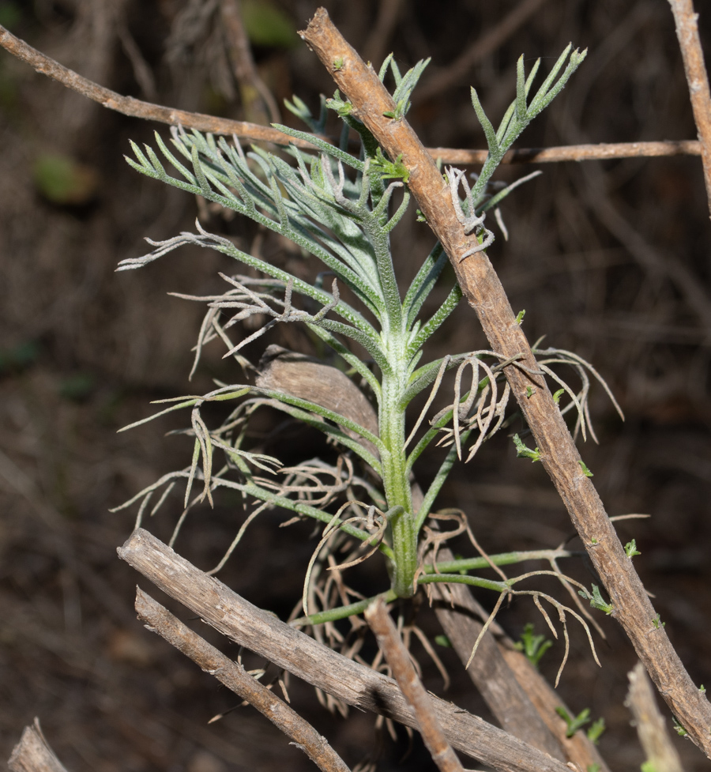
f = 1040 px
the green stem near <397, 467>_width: 0.5 cm
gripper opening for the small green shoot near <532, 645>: 0.8 cm
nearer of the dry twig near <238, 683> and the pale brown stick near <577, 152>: the dry twig
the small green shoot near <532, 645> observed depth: 24.5 cm
